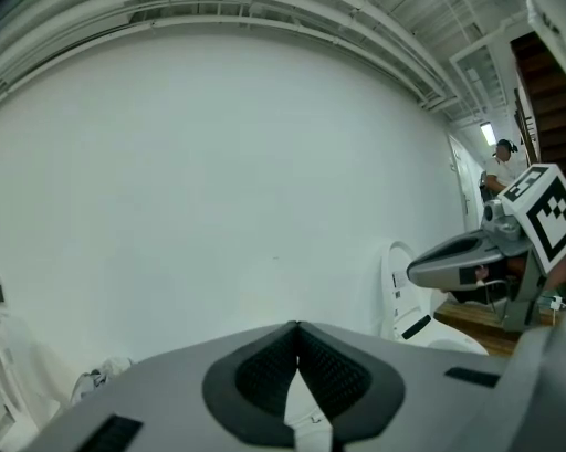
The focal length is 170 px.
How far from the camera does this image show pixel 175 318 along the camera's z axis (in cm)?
53.7

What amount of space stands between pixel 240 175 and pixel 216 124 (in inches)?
10.89

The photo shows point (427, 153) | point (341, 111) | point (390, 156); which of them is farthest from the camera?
point (427, 153)

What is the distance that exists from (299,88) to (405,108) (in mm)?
1330

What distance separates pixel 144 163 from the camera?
563 millimetres

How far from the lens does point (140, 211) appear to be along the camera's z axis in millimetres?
544

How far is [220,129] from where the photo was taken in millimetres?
684

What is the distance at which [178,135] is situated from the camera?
620 mm

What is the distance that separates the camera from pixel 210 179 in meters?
0.650

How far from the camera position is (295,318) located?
695mm

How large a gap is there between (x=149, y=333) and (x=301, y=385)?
0.612 metres

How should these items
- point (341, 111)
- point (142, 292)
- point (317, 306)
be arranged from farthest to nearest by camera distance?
1. point (341, 111)
2. point (317, 306)
3. point (142, 292)

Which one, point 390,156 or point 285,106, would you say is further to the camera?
point 390,156

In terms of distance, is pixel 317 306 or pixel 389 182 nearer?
pixel 317 306

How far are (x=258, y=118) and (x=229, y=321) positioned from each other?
93.0 centimetres

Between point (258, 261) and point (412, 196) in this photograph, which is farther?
point (412, 196)

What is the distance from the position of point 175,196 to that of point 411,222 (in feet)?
4.878

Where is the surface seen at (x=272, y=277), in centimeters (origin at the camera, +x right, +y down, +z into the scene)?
(-4.6, 22.1, 68.6)

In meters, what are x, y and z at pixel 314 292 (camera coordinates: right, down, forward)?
(0.148, 0.314, 0.741)

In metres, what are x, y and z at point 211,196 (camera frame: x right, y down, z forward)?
(-0.286, -0.122, 0.645)

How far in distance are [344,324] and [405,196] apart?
1.015m

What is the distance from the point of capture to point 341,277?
2.623 feet

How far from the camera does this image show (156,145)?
1.918ft
